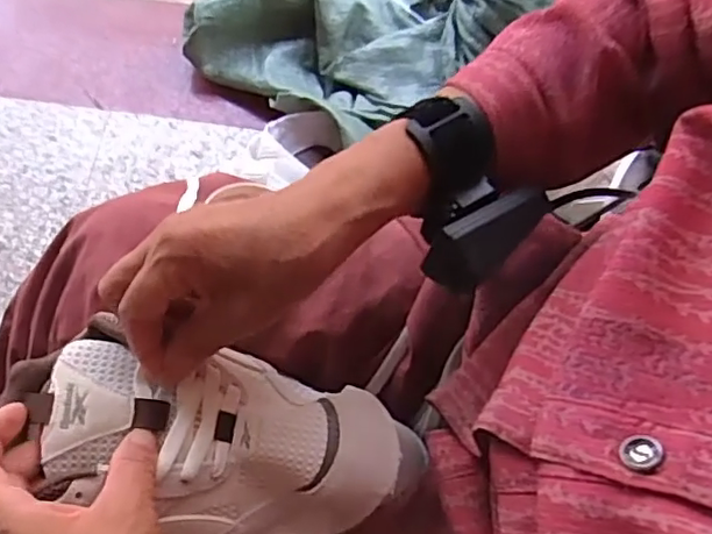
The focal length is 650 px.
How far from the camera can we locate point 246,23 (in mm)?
928

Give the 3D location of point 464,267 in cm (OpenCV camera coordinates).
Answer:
(5.0, 0.0, 32.3)

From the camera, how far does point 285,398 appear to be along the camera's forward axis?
36.2 centimetres

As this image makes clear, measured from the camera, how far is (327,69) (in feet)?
3.096

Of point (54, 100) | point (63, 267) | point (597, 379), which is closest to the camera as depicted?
point (597, 379)

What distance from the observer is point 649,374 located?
23.9 cm

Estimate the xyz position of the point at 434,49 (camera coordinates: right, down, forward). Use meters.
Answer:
(0.108, -0.314, 0.985)

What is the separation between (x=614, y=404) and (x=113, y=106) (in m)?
0.875

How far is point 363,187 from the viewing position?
1.013 ft

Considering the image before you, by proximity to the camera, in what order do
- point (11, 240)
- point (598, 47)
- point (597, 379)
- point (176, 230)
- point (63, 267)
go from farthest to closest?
point (11, 240) → point (63, 267) → point (598, 47) → point (176, 230) → point (597, 379)

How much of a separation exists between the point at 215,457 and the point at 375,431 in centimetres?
8.4

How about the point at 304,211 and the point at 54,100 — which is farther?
the point at 54,100

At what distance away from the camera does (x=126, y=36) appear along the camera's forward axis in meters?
0.979

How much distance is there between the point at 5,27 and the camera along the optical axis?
0.953 metres

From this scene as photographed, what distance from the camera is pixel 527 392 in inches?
12.04

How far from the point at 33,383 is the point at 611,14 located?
1.169 feet

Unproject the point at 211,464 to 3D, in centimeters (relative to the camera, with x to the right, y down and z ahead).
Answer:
(-7.3, 10.0, 31.7)

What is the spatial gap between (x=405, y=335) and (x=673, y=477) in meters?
0.193

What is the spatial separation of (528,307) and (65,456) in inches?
10.00

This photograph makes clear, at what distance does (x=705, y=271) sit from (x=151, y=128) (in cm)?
81.1

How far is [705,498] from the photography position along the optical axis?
0.213 metres

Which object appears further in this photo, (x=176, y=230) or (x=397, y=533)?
(x=397, y=533)
